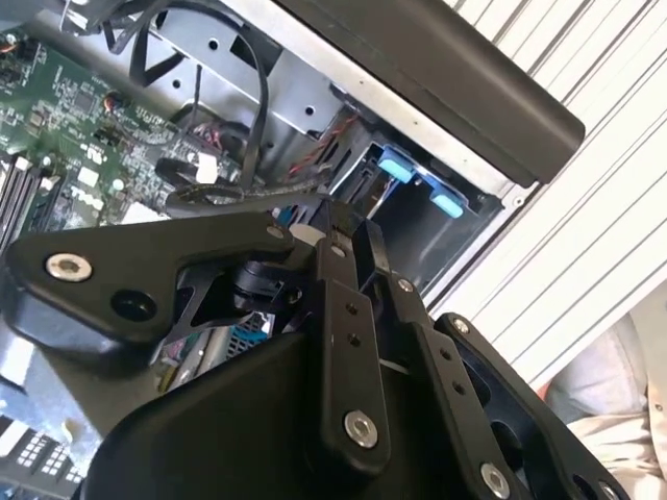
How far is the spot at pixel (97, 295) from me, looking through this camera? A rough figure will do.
The spot at pixel (97, 295) sits about 7 centimetres away.
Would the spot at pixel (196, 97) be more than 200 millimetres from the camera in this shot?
yes
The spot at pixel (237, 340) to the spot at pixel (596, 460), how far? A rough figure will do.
~24 centimetres
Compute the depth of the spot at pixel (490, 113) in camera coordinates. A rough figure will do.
I'd estimate 17 centimetres.
